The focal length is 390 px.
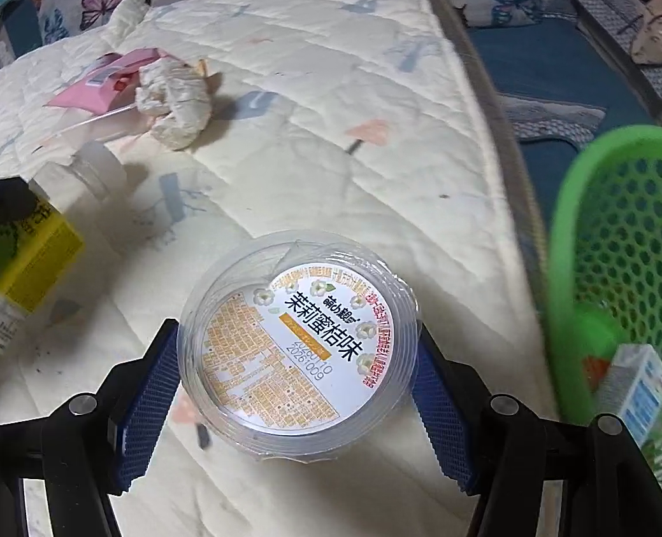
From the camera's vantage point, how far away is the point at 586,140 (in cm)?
58.5

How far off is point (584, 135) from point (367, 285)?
706 mm

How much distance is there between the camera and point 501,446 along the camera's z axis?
6.9 centimetres

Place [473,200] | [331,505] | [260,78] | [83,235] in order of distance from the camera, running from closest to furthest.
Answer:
[331,505]
[473,200]
[83,235]
[260,78]

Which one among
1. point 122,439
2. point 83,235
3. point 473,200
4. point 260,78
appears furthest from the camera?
point 260,78

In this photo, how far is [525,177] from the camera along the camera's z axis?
22.2cm

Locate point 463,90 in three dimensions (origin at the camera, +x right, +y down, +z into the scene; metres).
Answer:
(0.099, -0.125, 0.252)

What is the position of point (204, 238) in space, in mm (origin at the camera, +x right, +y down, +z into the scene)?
(-69, -16, 207)

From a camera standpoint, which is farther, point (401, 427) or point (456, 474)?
point (401, 427)

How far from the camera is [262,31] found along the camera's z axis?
335 mm

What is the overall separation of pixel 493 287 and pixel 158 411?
148mm

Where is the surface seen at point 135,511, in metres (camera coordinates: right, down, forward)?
(-0.082, 0.111, 0.134)

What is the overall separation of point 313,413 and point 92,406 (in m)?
0.054

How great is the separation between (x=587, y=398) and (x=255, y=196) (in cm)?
20.2

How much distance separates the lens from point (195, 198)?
0.736ft

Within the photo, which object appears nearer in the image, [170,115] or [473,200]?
[473,200]

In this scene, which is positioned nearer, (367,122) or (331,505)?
(331,505)

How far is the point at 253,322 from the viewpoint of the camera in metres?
0.114

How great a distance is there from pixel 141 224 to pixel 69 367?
98mm

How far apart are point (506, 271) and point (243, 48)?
302 mm

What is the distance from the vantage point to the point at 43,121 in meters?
0.318

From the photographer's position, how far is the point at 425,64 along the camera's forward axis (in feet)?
0.883

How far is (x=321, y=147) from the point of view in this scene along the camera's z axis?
0.766 ft
